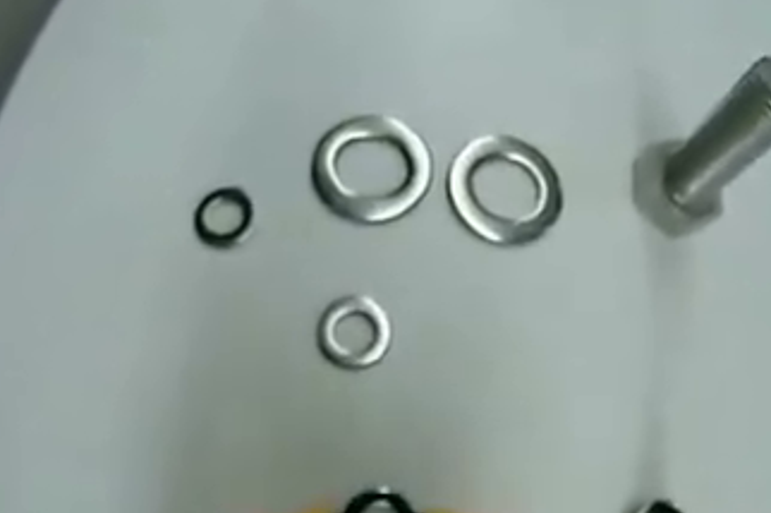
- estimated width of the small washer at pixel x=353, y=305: 0.02 metres
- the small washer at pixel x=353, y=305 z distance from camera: 0.14 metres
